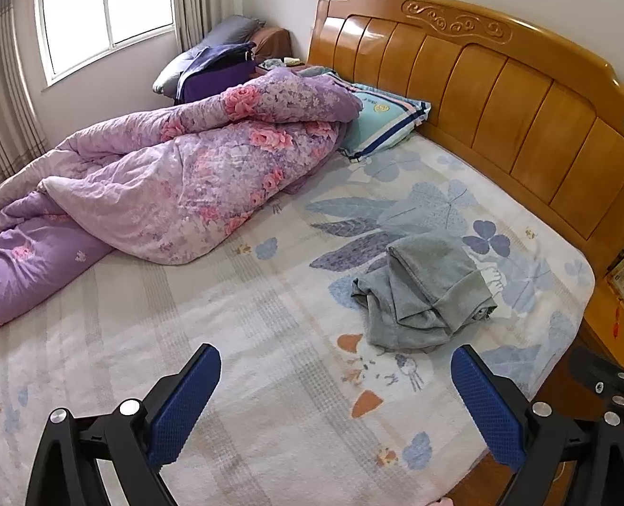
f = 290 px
Q: What's the distance to the spot at (341, 330) from the camera position?
A: Approx. 22.1 inches.
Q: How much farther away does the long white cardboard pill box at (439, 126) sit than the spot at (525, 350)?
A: This photo doesn't show any long white cardboard pill box.
Q: Can you see a striped pillow? True or false?
A: True.
Q: Has the bed sheet at (241, 340) got more than 10 inches of space between it and the camera? True or false?
A: True.
Q: Looking at this photo, would you say the spot at (215, 447) is nearer to the camera than the purple quilt at (146, 187)? True or false?
A: True.
Q: Find the real distance, not the image one, between the spot at (351, 44) and the grey garment at (424, 291).
A: Approx. 50.0 inches.
